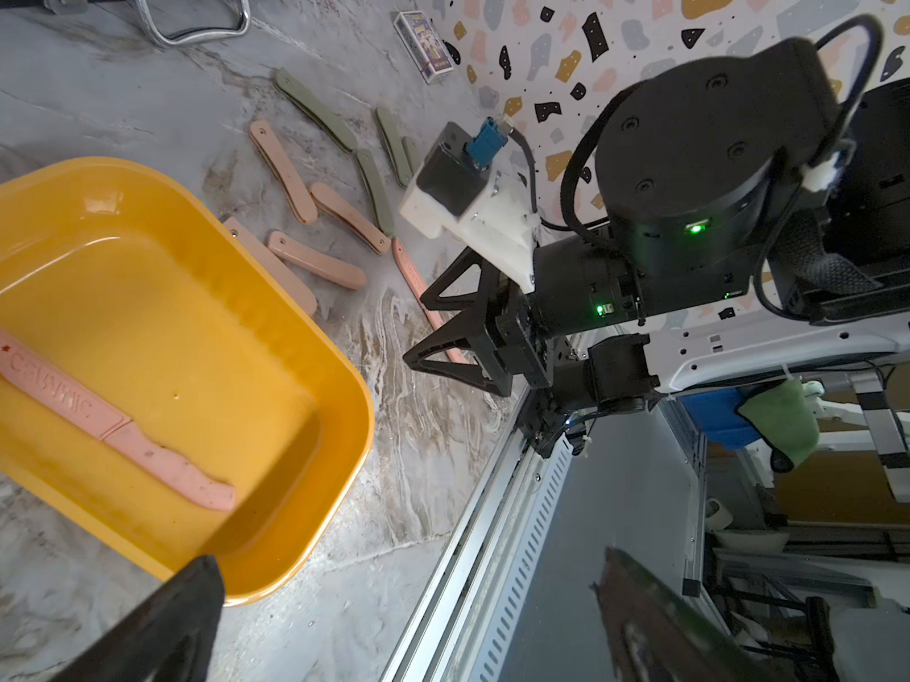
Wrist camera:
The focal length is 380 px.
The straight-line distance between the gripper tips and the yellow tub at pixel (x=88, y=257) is 0.287 m.
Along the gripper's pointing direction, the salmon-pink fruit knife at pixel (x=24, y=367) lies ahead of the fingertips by 0.131 m.
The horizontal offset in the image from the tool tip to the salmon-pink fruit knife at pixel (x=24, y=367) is 0.221 m to the left.
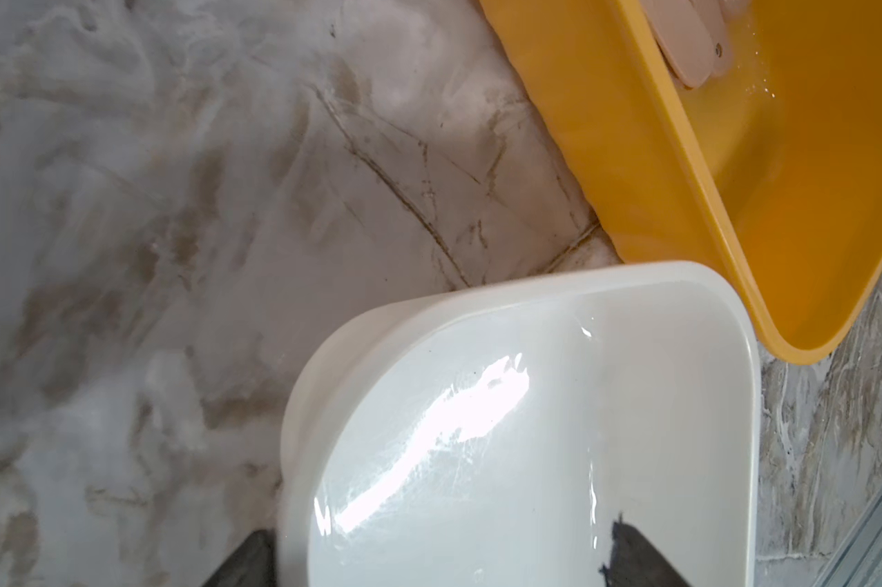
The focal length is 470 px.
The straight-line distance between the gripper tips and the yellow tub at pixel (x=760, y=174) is 0.258 m.
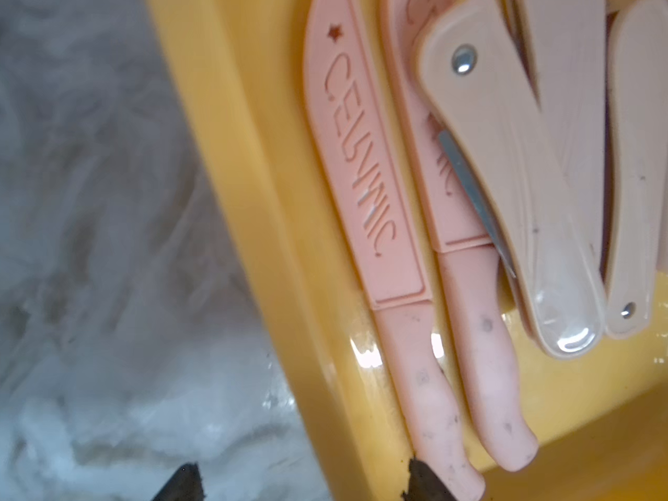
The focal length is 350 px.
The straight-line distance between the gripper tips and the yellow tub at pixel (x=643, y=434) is 0.159 m.
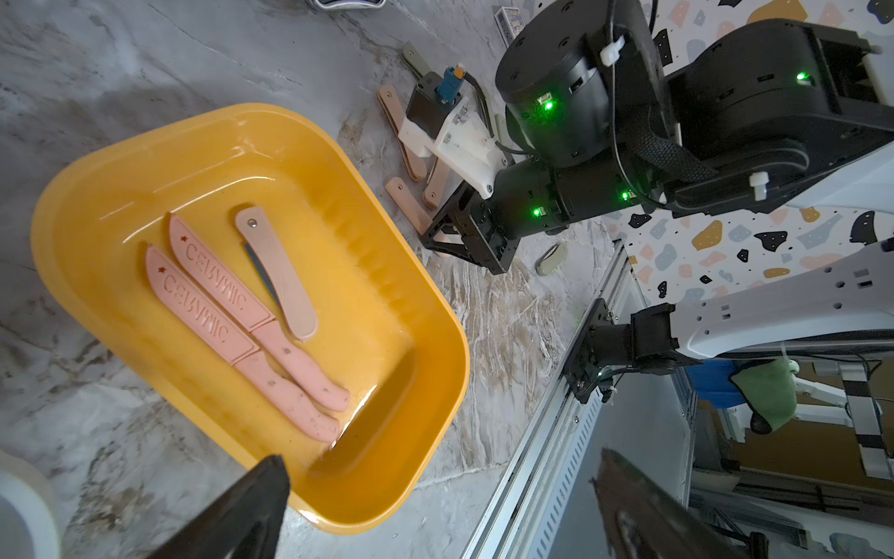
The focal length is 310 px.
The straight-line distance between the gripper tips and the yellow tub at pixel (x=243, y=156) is 0.229 m.
